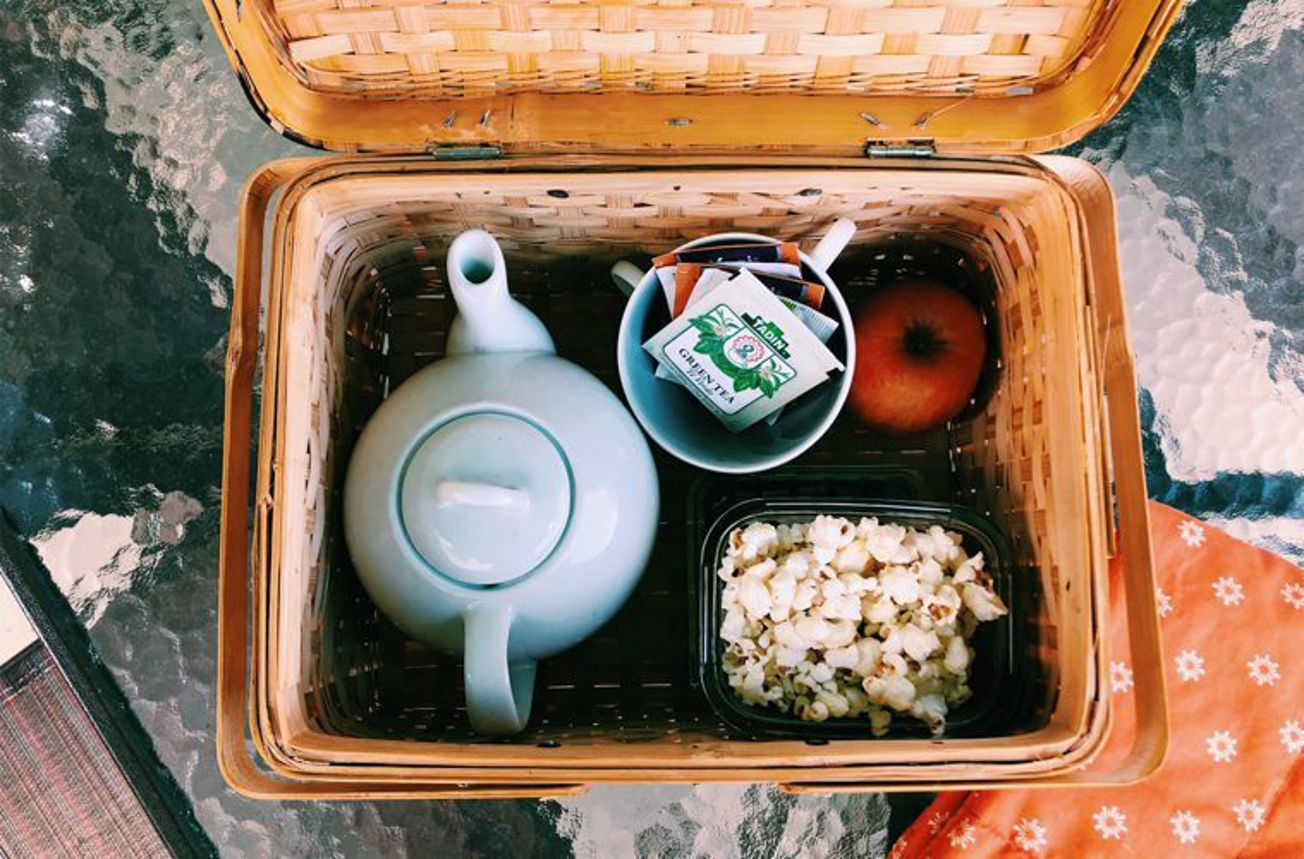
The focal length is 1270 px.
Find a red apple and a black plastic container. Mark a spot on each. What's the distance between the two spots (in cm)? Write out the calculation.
Red apple: pixel (914, 356), depth ≈ 64.0 cm
Black plastic container: pixel (854, 505), depth ≈ 61.5 cm
Offset across the image ≈ 8.2 cm
Depth offset = 64.0 − 61.5 = 2.5 cm
Total distance = √(offset across the image² + depth offset²) = √(8.2² + 2.5²) = 8.6 cm
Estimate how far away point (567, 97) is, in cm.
59.0
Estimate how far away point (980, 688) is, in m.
0.616
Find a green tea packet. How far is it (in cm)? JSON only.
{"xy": [743, 353], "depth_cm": 60.0}
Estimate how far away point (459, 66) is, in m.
0.578
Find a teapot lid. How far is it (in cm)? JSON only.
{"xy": [485, 497], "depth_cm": 50.1}
